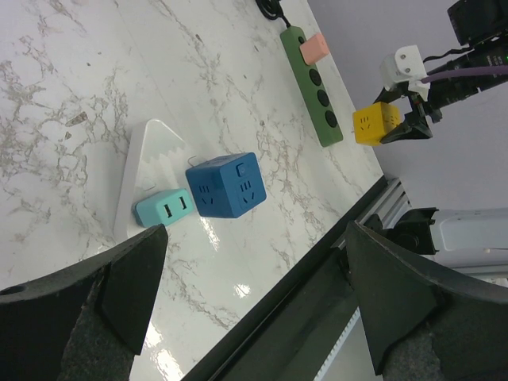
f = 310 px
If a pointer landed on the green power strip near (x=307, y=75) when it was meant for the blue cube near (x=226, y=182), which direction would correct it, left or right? Left.
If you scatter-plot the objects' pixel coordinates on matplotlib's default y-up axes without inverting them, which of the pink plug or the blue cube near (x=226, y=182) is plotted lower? The pink plug.
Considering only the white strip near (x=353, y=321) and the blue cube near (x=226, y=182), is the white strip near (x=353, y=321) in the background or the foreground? The background.
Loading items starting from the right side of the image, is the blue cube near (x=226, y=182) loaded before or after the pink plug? After.
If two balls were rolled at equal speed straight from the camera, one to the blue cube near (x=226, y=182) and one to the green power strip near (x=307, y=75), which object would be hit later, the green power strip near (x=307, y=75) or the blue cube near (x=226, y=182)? The green power strip.
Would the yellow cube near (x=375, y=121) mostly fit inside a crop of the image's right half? Yes.
